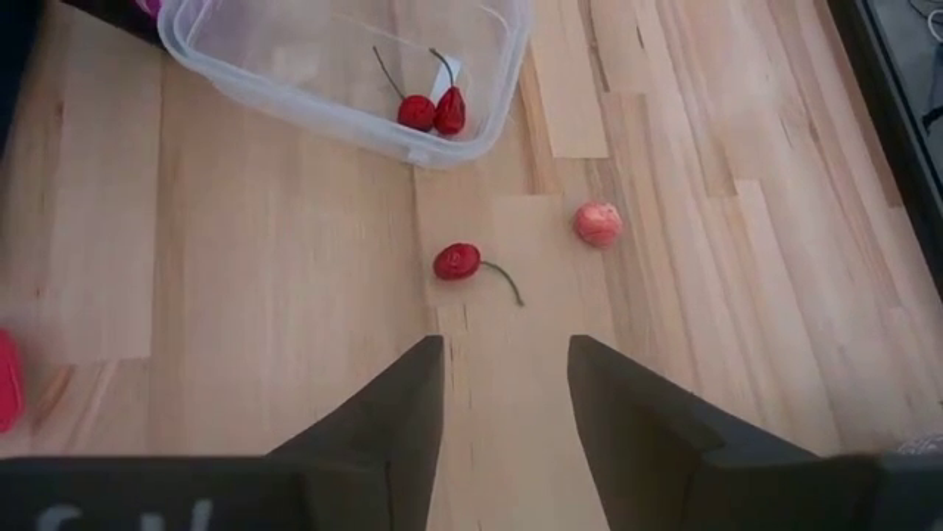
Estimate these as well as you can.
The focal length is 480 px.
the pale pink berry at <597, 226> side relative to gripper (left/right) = right
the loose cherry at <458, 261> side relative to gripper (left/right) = left
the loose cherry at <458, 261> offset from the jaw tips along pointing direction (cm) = 14.9
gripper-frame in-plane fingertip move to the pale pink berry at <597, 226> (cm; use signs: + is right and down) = 6.8, 2.2
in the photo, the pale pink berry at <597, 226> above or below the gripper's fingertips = above
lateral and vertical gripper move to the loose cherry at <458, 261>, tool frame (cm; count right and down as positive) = -1.6, 3.2
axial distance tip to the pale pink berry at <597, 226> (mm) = 186
